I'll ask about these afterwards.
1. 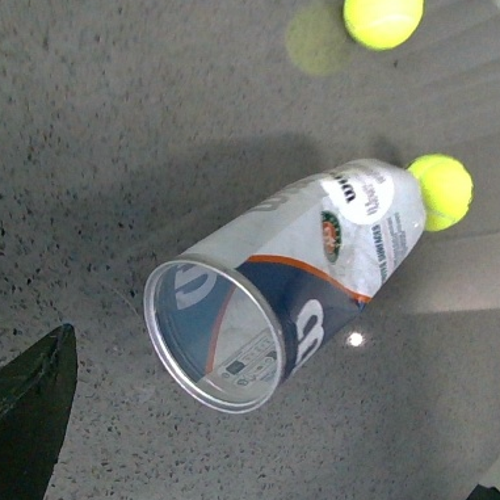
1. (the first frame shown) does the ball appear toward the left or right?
Right
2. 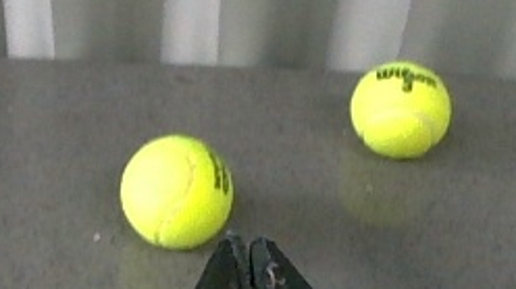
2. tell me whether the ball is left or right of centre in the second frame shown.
Left
